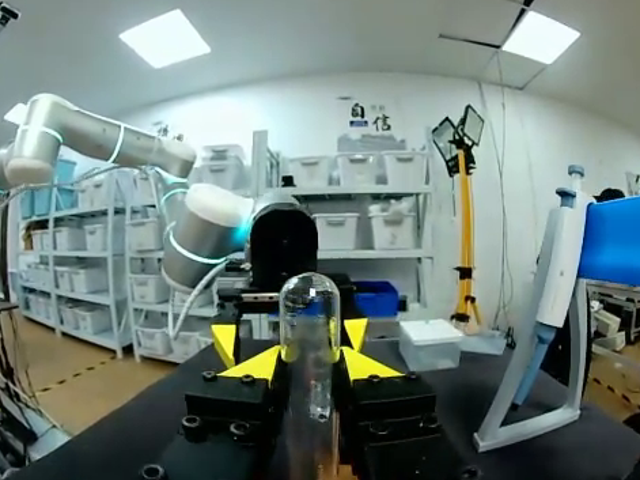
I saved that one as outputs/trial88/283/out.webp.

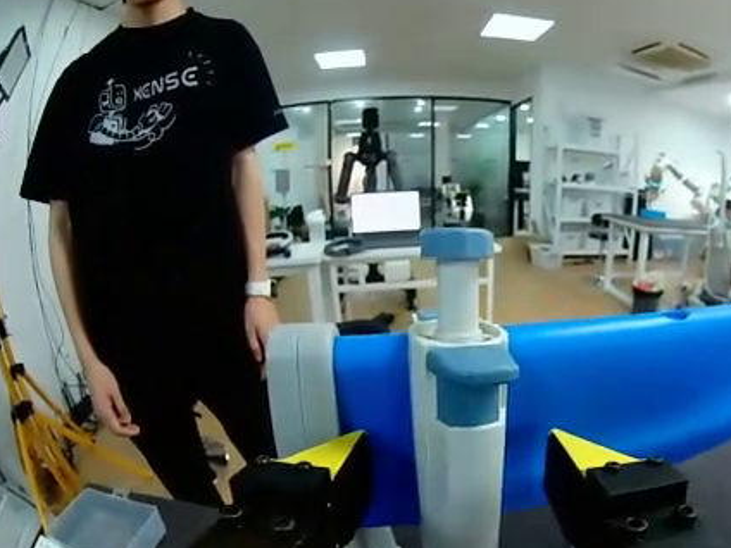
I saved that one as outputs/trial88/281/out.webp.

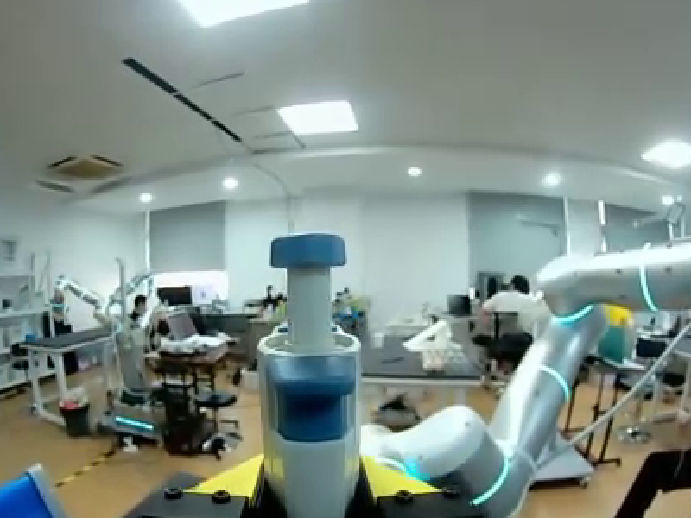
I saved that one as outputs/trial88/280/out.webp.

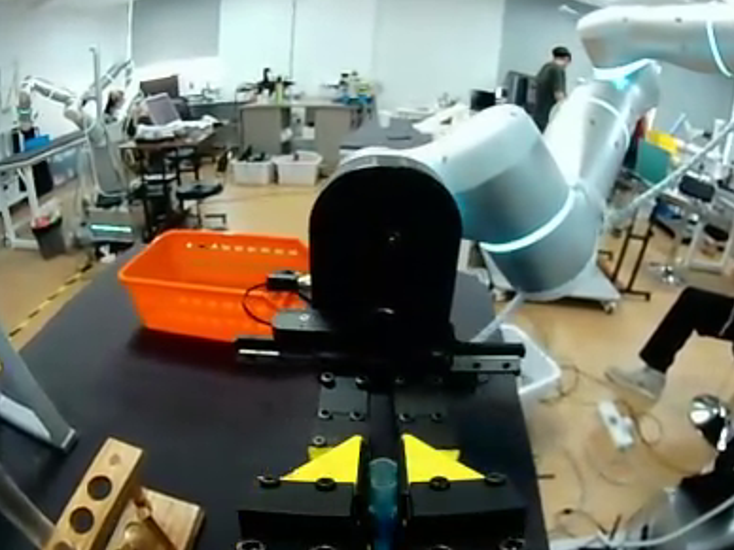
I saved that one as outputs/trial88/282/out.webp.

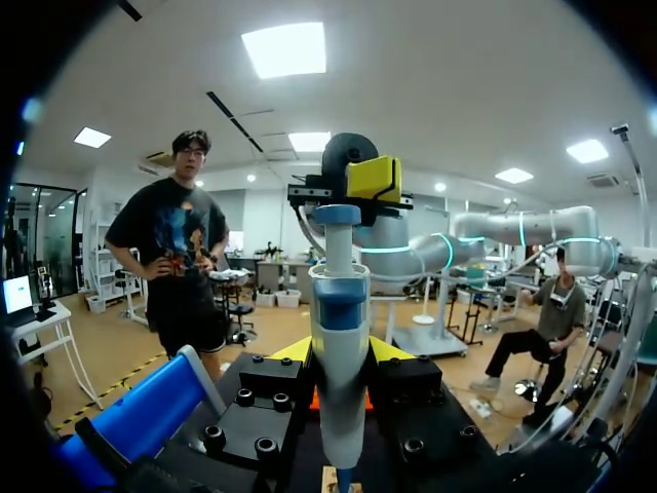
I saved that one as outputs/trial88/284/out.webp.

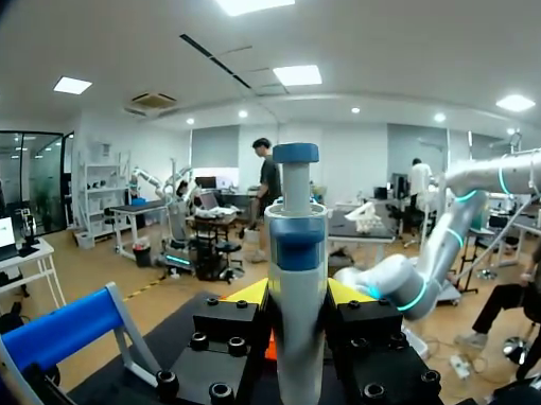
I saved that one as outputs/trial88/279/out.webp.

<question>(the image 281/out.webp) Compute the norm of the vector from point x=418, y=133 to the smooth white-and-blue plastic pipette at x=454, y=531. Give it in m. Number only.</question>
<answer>5.80</answer>
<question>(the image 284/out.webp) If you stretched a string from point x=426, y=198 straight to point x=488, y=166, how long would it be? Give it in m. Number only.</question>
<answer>2.51</answer>
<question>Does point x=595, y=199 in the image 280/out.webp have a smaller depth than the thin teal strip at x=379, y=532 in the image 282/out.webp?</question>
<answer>no</answer>
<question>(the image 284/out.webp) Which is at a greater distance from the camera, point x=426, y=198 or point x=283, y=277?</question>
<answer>point x=426, y=198</answer>
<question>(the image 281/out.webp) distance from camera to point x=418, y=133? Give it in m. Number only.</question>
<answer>5.37</answer>
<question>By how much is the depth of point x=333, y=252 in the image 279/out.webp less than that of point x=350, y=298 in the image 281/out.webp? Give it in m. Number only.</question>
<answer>0.67</answer>
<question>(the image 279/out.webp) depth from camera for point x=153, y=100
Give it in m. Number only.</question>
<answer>3.45</answer>
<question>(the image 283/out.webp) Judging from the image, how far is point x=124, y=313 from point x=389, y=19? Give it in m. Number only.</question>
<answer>3.37</answer>
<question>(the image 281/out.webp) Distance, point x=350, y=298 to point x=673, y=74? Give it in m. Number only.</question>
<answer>4.55</answer>
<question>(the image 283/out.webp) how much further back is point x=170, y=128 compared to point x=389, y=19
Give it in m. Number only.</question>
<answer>0.90</answer>
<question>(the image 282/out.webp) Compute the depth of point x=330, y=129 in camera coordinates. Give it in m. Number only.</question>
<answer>3.65</answer>
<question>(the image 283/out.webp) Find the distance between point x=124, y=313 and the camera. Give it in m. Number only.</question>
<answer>2.18</answer>
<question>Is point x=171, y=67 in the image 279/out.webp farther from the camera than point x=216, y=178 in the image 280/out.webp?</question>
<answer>no</answer>
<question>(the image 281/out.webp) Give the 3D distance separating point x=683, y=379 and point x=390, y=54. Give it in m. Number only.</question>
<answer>4.78</answer>
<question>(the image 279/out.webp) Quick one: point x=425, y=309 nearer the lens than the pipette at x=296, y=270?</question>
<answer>no</answer>
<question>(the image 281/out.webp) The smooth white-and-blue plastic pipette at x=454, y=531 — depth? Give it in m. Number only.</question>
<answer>0.08</answer>
